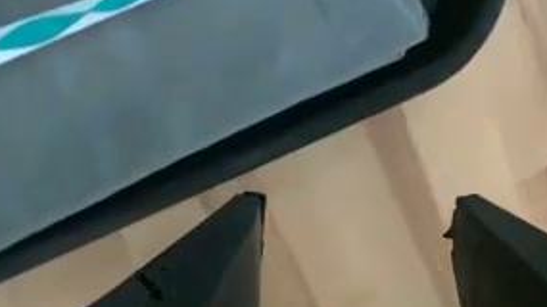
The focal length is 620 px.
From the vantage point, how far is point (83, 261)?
0.798 ft

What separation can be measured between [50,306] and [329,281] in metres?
0.114

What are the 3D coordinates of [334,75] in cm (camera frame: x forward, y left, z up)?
(24.0, -2.4, 3.0)

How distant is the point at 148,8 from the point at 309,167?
94 millimetres

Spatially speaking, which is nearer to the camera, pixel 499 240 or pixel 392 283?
pixel 499 240

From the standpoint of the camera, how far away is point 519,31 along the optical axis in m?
0.294

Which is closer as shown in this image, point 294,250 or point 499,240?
point 499,240

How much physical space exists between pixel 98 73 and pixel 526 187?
21.1 cm

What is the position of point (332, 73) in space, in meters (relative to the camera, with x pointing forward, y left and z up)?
(0.240, -0.023, 0.031)

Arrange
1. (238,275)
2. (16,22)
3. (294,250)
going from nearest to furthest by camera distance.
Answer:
(238,275) → (16,22) → (294,250)

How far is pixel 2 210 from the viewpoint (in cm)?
21.3

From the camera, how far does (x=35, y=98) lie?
21.9 cm

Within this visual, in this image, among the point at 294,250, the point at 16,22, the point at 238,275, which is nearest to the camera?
the point at 238,275

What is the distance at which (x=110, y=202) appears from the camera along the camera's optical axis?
0.221m

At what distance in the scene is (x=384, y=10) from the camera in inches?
9.70

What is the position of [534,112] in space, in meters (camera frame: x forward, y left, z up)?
(0.303, -0.131, 0.021)

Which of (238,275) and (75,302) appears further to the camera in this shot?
(75,302)

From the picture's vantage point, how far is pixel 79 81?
0.223 metres

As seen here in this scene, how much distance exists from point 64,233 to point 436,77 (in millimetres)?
156

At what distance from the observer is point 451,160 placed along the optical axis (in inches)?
11.44

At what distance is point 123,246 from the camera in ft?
0.812

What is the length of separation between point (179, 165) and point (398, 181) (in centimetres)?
10.6

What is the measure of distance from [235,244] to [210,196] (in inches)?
6.83
